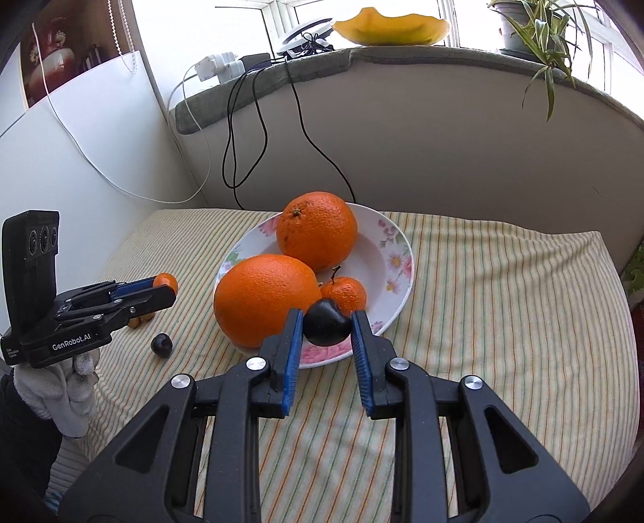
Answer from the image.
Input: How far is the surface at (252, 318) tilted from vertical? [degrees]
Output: 33
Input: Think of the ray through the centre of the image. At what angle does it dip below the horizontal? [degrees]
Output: 46
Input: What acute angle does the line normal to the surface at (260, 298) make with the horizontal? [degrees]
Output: 52
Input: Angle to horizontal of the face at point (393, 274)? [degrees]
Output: 33
